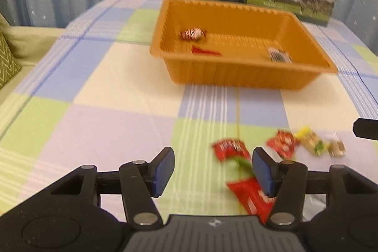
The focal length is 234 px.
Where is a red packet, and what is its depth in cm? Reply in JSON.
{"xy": [229, 150], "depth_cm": 24.5}
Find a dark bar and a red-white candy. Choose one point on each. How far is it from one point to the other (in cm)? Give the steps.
Dark bar: at (278, 54), depth ≈ 40.7 cm
Red-white candy: at (192, 33), depth ≈ 42.9 cm
Gap across the image ≈ 16.2 cm
Depth gap = 42.9 - 40.7 = 2.2 cm
Total distance = sqrt(gap across the image^2 + depth gap^2) = sqrt(16.2^2 + 2.2^2) = 16.3 cm
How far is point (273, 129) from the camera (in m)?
0.30
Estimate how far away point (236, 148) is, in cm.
24.6
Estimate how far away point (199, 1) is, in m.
0.44
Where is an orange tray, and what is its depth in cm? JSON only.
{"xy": [242, 81], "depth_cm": 34.4}
